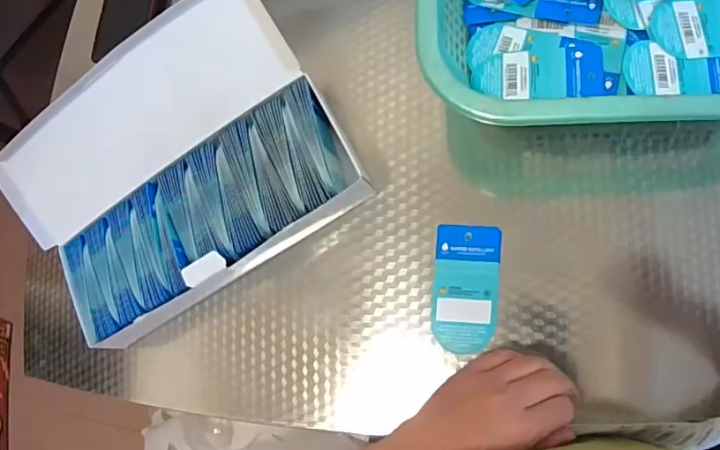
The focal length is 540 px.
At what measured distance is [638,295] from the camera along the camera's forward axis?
52.1 cm

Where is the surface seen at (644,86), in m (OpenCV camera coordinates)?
(0.190, -0.091, 0.320)

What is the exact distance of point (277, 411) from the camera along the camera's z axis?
2.85 meters

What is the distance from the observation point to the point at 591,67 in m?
0.34

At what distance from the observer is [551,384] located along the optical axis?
1.060ft

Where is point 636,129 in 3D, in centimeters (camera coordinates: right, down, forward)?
(31.9, -10.7, 56.5)

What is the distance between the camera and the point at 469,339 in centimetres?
38.5

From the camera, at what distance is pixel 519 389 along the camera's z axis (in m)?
0.32

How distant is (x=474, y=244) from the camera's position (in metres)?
0.40

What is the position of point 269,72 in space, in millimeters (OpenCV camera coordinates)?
(-71, -115, 400)

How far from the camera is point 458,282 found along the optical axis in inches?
15.62

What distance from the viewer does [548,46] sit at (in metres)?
0.36
